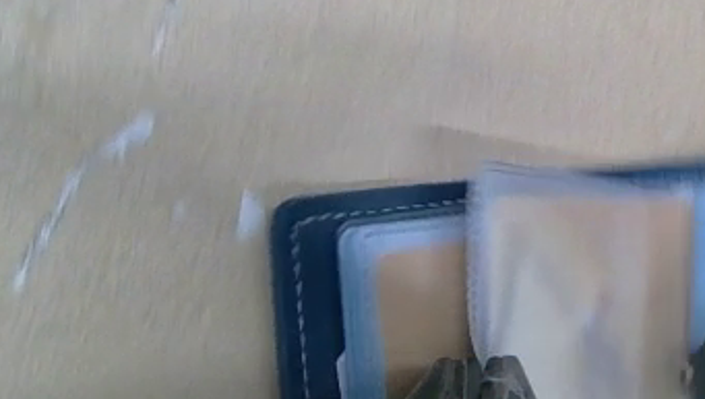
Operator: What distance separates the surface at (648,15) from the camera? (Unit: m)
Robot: It's roughly 0.176 metres from the lens.
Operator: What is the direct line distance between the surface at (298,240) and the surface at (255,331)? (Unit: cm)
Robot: Around 1.6 centimetres.
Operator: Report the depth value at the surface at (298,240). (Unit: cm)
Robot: It's 15.1 centimetres away.
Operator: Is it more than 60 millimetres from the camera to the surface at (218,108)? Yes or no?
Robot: yes
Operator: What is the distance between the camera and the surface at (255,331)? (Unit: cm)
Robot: 14.9 centimetres.
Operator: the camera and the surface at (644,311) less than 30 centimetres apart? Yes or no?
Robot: yes
